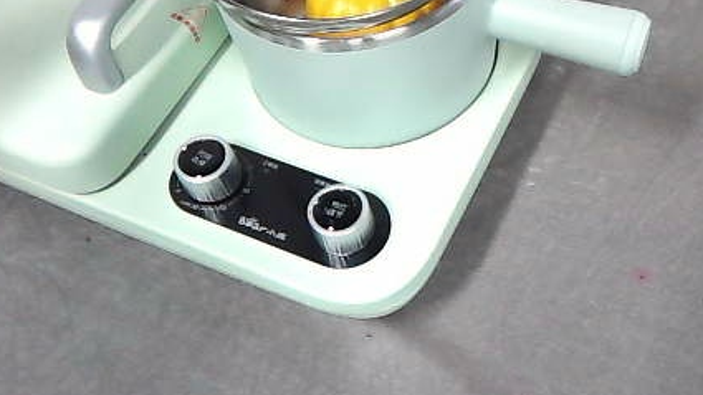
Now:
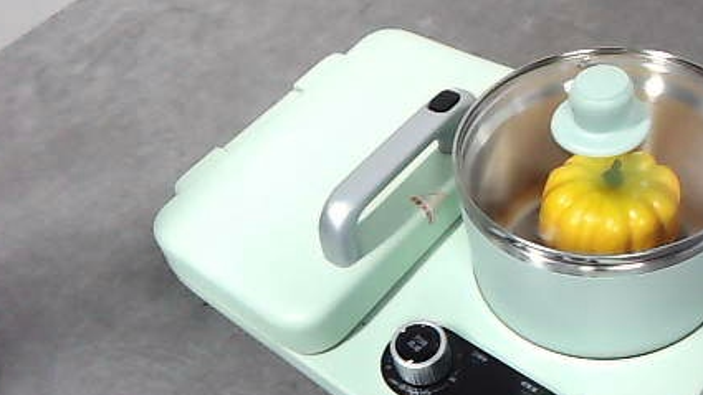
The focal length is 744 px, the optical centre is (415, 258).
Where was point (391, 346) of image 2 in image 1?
[175, 168]
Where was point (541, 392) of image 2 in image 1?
[333, 184]
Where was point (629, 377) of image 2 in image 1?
[415, 158]
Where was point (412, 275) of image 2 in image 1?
[190, 99]
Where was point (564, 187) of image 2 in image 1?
out of view
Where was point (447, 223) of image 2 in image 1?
[218, 41]
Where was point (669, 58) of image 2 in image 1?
out of view
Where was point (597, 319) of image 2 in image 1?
[374, 100]
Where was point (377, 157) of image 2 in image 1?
out of view
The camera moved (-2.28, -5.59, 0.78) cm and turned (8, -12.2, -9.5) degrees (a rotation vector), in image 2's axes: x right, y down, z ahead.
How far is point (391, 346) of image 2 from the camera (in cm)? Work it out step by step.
In image 1: (175, 168)
Lens distortion: small
With the camera's turn undone = (175, 168) rotated by (-8, 12.2, 9.5) degrees = (351, 250)
Shift in y = 250 - 346 = -96 px
Pixels from centre = 250 - 258 = -8 px
Depth = (focal length * move down - pixels from centre * move ahead) / shift = (744 * (-5.59) - (-8) * 0.78) / (-96) = (-4158.96 - (-6.24)) / (-96) = -4152.72 / (-96) = 43.3 cm
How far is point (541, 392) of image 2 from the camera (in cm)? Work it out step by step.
In image 1: (333, 184)
Lens distortion: small
With the camera's turn undone = (333, 184) rotated by (-8, 12.2, 9.5) degrees = (496, 289)
Shift in y = 289 - 392 = -103 px
Pixels from centre = 289 - 258 = 31 px
Depth = (focal length * move down - pixels from centre * move ahead) / shift = (744 * (-5.59) - 31 * 0.78) / (-103) = (-4158.96 - 24.18) / (-103) = -4183.14 / (-103) = 40.6 cm
